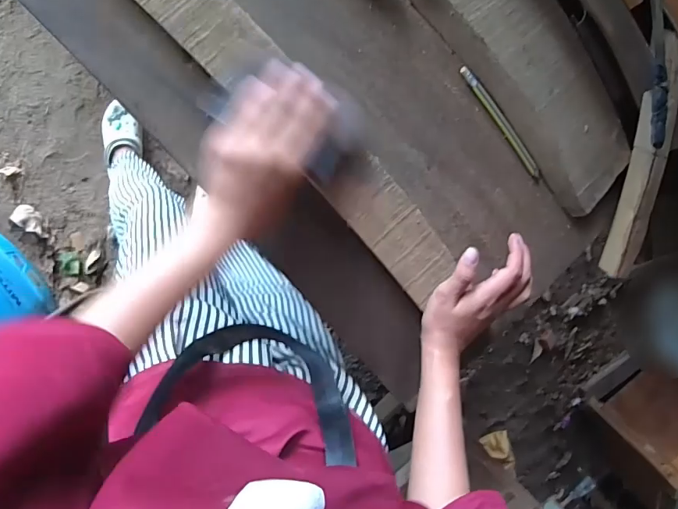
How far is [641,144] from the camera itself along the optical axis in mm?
479

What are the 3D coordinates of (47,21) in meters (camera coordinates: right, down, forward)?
(-0.237, -0.207, 0.319)

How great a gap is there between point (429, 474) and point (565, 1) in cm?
48.9

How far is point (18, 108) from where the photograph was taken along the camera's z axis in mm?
954

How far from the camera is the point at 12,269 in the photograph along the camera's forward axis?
0.935 m

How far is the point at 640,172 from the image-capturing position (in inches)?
19.06

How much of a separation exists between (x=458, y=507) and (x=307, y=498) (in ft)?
0.582

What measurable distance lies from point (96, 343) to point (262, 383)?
0.179m

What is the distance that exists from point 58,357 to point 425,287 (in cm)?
33.7

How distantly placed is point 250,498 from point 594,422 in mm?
2026

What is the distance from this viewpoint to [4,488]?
0.156 metres

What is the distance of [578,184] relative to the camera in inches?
19.15

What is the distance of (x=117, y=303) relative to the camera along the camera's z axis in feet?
0.947

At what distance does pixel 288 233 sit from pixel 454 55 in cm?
23.7

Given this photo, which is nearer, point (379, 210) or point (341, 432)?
point (341, 432)

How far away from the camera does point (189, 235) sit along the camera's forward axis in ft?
1.104

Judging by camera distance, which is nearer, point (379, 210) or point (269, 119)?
point (269, 119)

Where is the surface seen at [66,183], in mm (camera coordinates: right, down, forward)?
(-670, -190, 1053)

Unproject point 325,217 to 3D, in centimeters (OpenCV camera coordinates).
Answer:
(-1.2, -3.2, 42.7)

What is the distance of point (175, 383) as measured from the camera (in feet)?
1.237
